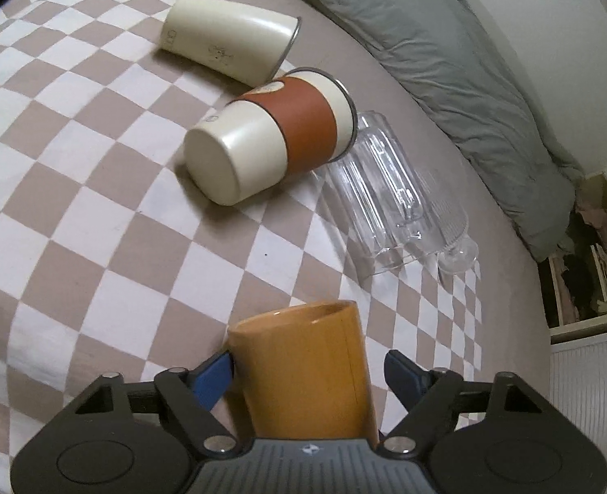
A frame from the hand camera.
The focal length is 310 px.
Q: Estimate the distance between the camera and the brown sleeve at <305, 127>. Answer in a sentence.
A: The brown sleeve at <305, 127> has a depth from the camera of 18.4 centimeters.
Q: Which one is more in the foreground, the surface at <373, 316> or the cream cup at <229, 38>? Answer in a sentence.
A: For the surface at <373, 316> versus the cream cup at <229, 38>, closer to the camera is the cream cup at <229, 38>.
Q: Identify whichever of the surface at <133, 449> and the surface at <354, 388> lies farther from the camera. Answer in a sentence.
A: Measured from the camera, the farther of the surface at <133, 449> and the surface at <354, 388> is the surface at <354, 388>.
